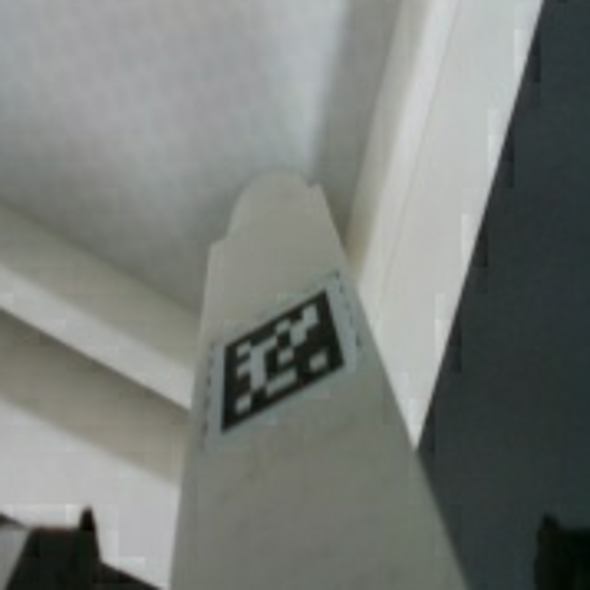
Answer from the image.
Judging from the image, how far is the spot at [159, 423] from the spot at [459, 143]?
1. 5.3 centimetres
2. 2.9 centimetres
3. 9.8 centimetres
4. 1.6 centimetres
3
Does the spot at [459, 143] lie farther from the camera than the spot at [555, 225]?
1. Yes
2. No
2
I want to know how far the spot at [159, 423] is from the camera.
1. 23.4 centimetres
2. 34.6 centimetres
3. 51.2 centimetres
4. 15.8 centimetres
4
How far is the spot at [555, 225] from the spot at [367, 354]?
1. 12.3 centimetres
2. 21.6 centimetres
3. 37.7 centimetres
4. 66.0 centimetres
1
